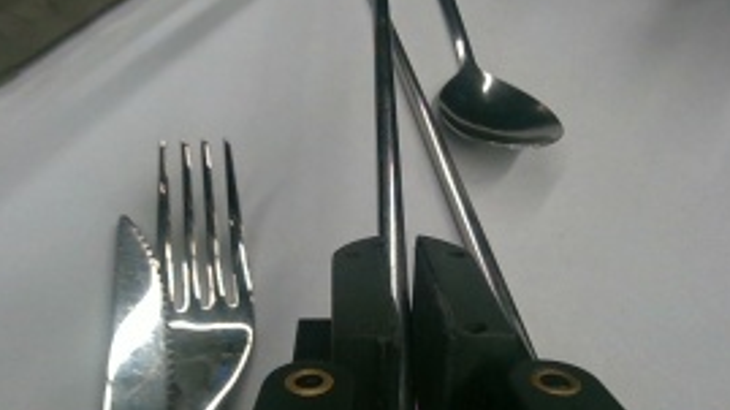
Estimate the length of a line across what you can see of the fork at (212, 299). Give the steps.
Actual size: about 2.2 cm
Edges: (163, 304), (250, 296)
Apparent size = sqrt((250 - 163)^2 + (304 - 296)^2) = 87 px
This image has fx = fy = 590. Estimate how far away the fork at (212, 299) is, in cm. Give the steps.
Depth = focal length * actual size / apparent size = 590 * 2.2 / 87 = 14.9 cm
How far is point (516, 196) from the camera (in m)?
0.187
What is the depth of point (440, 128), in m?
0.195
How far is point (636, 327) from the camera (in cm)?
17.2
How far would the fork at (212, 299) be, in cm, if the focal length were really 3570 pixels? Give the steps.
Depth = focal length * actual size / apparent size = 3570 * 2.2 / 87 = 90.3 cm
